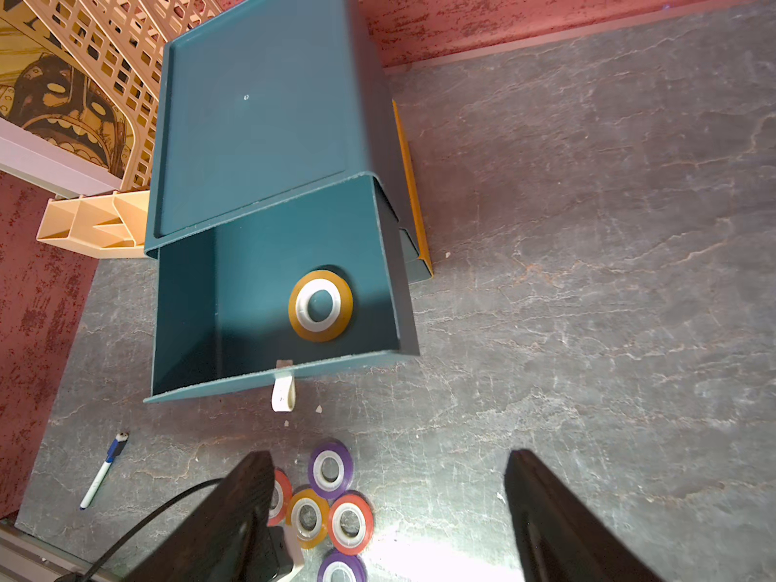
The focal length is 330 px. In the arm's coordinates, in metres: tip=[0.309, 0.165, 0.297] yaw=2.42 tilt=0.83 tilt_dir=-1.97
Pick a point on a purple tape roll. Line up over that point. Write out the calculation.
Purple tape roll: at (330, 490)
Spot straight below the gripper: (471, 419)
Offset right in the picture ≈ -0.163 m
Offset up in the picture ≈ -0.075 m
Picture right, in the arm's axes = (cos(yaw), sin(yaw)) = (cos(2.42), sin(2.42)) = (-0.751, 0.661)
Picture up, in the arm's axes = (-sin(yaw), cos(yaw)) = (-0.661, -0.751)
Move = offset right · picture right + offset up · picture up = -0.163 · (-0.751, 0.661) + (-0.075) · (-0.661, -0.751) = (0.172, -0.051) m
Target = tip + move = (0.309, 0.165) + (0.172, -0.051) = (0.481, 0.114) m
Distance to move = √(0.172² + (-0.051)²) = 0.179 m
Lined up already (within 0.02 m)? 0.179 ≥ 0.02, so no
